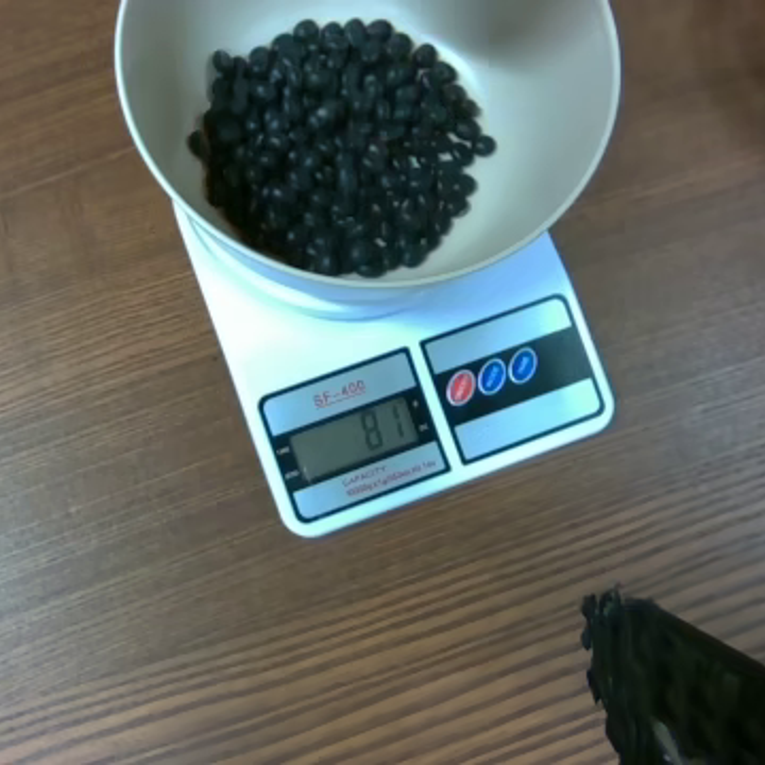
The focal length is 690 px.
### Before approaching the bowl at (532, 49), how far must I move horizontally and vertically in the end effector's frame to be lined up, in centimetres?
9 cm right, 7 cm up.

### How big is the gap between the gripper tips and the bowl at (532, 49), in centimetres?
25 cm.

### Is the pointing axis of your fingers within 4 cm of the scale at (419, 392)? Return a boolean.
False

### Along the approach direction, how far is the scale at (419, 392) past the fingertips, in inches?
7 in.

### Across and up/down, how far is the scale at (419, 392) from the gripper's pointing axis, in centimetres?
6 cm right, 6 cm down.

